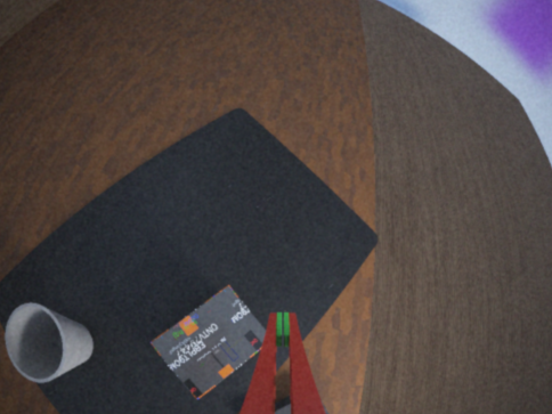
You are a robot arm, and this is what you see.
Prompt: Can you tell if the point at (319,257) is closer to the camera than the cup at pixel (45,342)? Write 1 for yes and 0 for no.
Response: 0

Prompt: Does the camera see the box at pixel (211,342) from a shorter distance than the point at (219,79)? Write 1 for yes and 0 for no.
Response: 1

Prompt: What's the camera's distance to the point at (34,41)?
Response: Estimated at 40.0 cm.

Prompt: What's nearer the camera in this picture, the point at (374,81) or the point at (248,145)?
Response: The point at (248,145) is in front.

Prompt: Give me the range from the camera to the point at (51,282).
Response: Maybe 25.3 cm.

